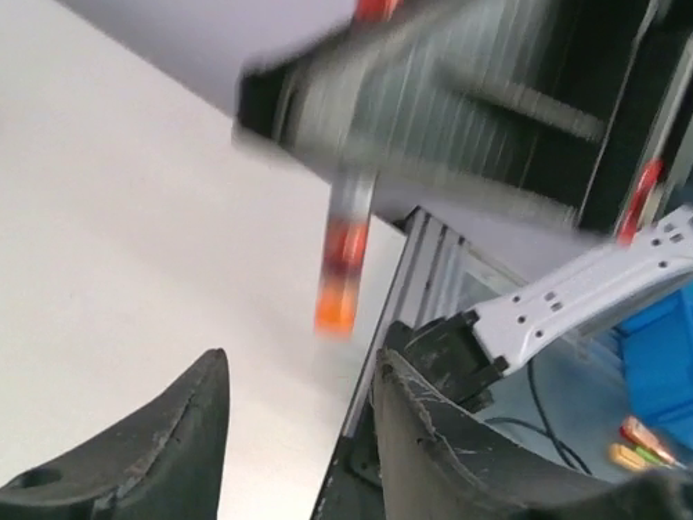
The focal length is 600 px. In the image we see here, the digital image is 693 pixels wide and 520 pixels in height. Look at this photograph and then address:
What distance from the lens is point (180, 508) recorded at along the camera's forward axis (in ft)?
0.27

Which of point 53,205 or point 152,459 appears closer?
point 152,459

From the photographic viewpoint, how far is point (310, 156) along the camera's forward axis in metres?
0.12

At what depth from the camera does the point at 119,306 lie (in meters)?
0.53

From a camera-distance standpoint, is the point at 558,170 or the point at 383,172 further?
the point at 558,170

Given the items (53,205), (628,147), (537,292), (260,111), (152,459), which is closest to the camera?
(152,459)

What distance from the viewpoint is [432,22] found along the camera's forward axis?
122mm

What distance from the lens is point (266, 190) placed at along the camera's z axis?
2.350 ft

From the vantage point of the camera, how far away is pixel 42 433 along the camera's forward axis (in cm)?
43.6

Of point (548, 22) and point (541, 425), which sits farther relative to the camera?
point (541, 425)

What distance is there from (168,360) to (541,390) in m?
0.48

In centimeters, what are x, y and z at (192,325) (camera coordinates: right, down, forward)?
(-14.8, 6.3, 55.9)

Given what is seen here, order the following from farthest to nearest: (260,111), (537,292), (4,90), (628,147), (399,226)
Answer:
1. (399,226)
2. (4,90)
3. (537,292)
4. (628,147)
5. (260,111)

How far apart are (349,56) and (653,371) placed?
854 mm

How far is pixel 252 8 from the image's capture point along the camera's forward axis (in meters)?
0.72

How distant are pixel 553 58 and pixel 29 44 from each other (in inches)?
26.55

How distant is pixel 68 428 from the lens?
1.469 feet

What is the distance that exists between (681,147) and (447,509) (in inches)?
4.67

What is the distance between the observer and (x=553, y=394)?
770mm

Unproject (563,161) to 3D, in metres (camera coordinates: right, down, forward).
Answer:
(0.052, -0.024, 0.148)

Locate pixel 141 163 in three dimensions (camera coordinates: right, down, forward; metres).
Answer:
(-0.224, -0.104, 0.638)

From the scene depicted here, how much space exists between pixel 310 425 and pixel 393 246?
0.29 metres
